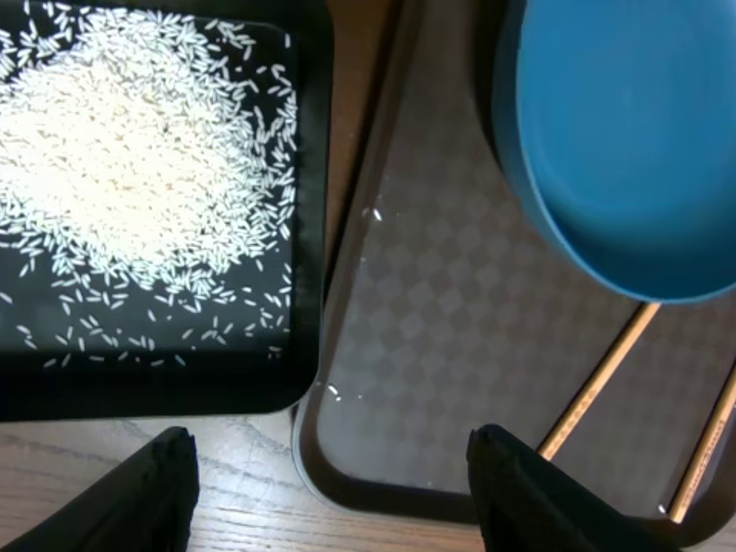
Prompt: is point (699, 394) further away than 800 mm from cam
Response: Nope

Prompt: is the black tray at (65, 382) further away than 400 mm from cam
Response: Nope

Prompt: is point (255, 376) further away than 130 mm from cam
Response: Yep

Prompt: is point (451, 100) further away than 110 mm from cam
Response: Yep

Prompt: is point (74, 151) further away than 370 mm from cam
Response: Nope

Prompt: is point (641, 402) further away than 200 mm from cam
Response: Yep

